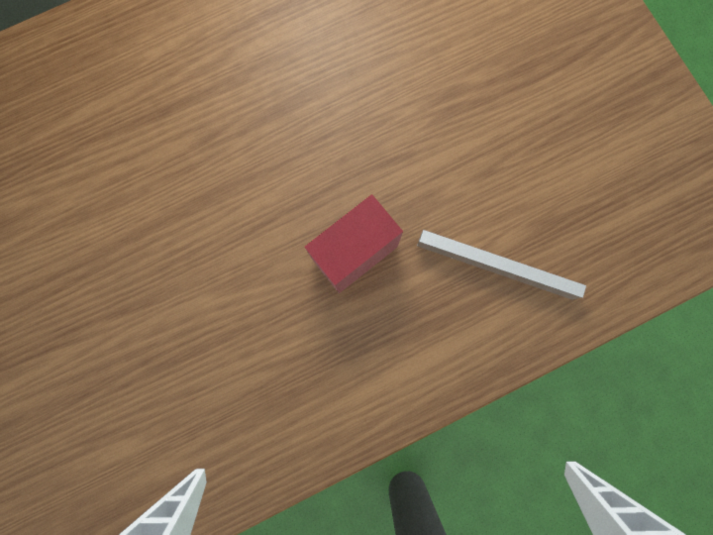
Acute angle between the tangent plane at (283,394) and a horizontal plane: 0 degrees
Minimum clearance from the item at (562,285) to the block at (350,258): 1.9cm
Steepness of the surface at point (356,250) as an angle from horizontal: 0 degrees
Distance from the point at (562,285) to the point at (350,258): 20.2cm
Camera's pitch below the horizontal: 81 degrees
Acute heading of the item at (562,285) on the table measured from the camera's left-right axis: 20 degrees
